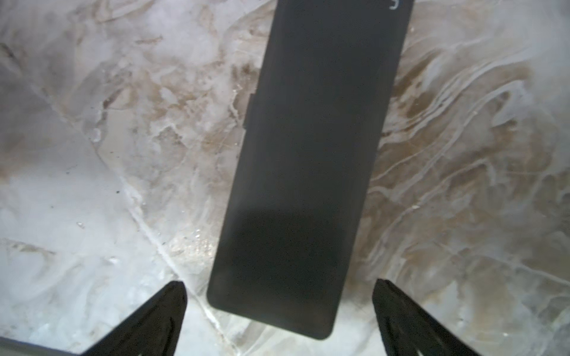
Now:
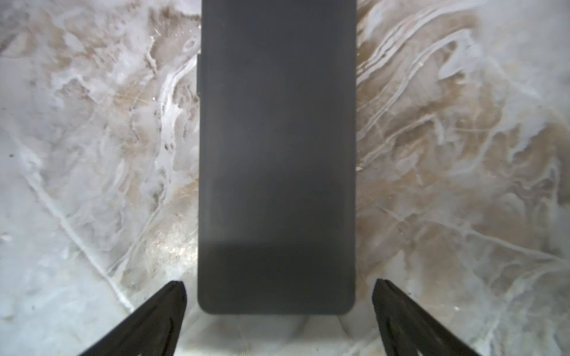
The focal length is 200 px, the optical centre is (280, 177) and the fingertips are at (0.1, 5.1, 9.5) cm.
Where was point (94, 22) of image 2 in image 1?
[185, 78]
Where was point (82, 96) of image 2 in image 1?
[175, 142]
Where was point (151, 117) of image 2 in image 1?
[234, 160]
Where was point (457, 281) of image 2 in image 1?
[506, 310]
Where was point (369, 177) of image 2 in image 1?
[425, 215]
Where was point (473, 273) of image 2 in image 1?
[521, 303]
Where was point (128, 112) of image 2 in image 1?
[214, 156]
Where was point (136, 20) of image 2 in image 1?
[221, 76]
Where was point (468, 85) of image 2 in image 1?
[520, 132]
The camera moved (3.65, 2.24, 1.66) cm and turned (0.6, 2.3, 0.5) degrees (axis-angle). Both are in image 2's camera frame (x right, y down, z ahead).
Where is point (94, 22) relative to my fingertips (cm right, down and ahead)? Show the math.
In image 1: (185, 78)
Lens distortion: small
Without the rotation = (185, 78) rotated by (-0.6, -2.3, -0.5) degrees = (175, 79)
Shift in x = 175 − 94 = 81 px
Pixels from centre = 175 − 280 = -105 px
Depth = (focal length × move right − pixels from centre × move ahead) / shift = (200 × 3.65 − (-105) × 1.66) / 81 = (730 − (-174.3)) / 81 = 904.3 / 81 = 11.2 cm
Right of the camera ≈ -10.5 cm
Down from the camera ≈ -8.1 cm
From the fingertips = (right, down, depth) − fingertips = (-10.5, -8.1, 11.2) − (0.1, 5.1, 9.5) = (-10.6, -13.2, 1.7) cm
If I closed now, would that point be between the fingertips? no
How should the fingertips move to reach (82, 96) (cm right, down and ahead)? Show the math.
In image 1: (175, 142)
Lens distortion: small
Without the rotation = (175, 142) rotated by (-0.6, -2.3, -0.5) degrees = (164, 144)
Shift in x = 164 − 82 = 82 px
Pixels from centre = 164 − 280 = -116 px
Depth = (focal length × move right − pixels from centre × move ahead) / shift = (200 × 3.65 − (-116) × 1.66) / 82 = (730 − (-192.56)) / 82 = 922.56 / 82 = 11.3 cm
Right of the camera ≈ -11.2 cm
Down from the camera ≈ -4.2 cm
From the fingertips = (right, down, depth) − fingertips = (-11.2, -4.2, 11.3) − (0.1, 5.1, 9.5) = (-11.3, -9.3, 1.8) cm
If I closed now, would that point be between the fingertips? no
